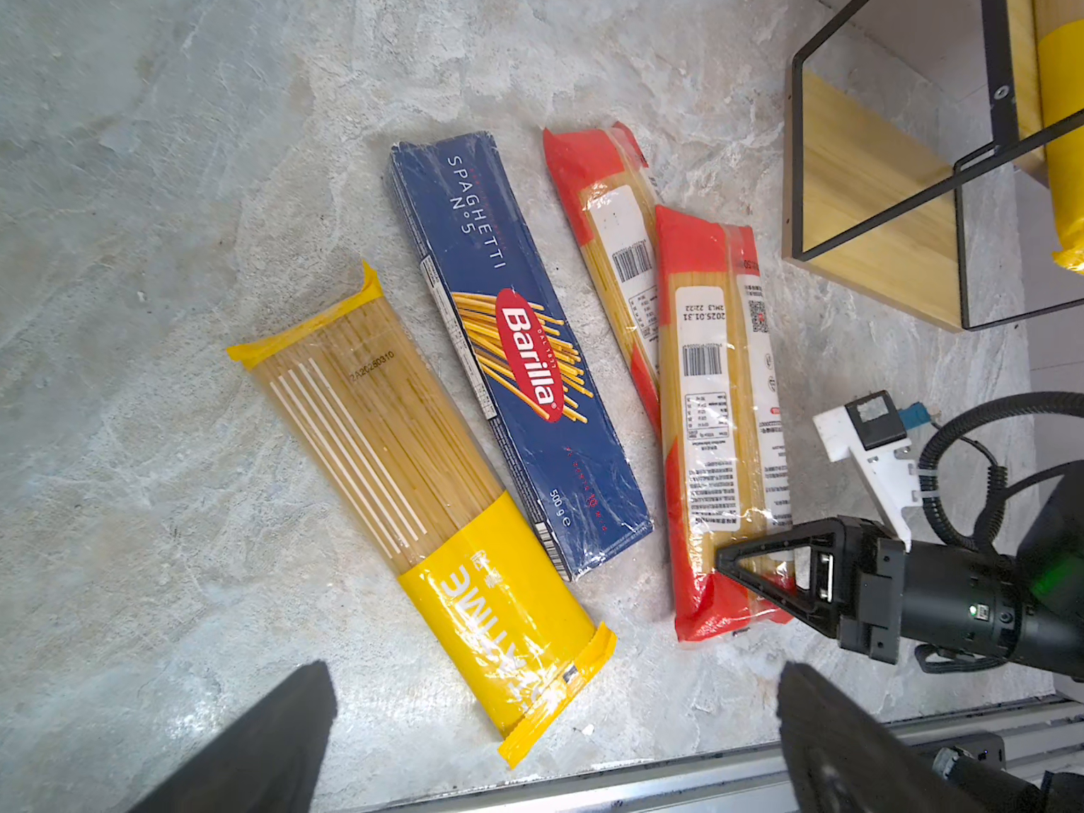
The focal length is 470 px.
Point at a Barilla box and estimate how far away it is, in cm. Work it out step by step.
Position in the image: (514, 339)
Opposite edges: (464, 370), (570, 325)
Size in the image = √((570 − 464)² + (370 − 325)²) = 115 px
Real size ≈ 7.8 cm
Depth = focal length × real size / size in the image = 470 × 7.8 / 115 = 31.9 cm
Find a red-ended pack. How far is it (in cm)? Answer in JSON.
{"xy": [727, 475], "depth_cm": 34.4}
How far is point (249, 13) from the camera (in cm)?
28.0
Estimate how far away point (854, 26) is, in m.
0.594
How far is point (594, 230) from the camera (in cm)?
35.1
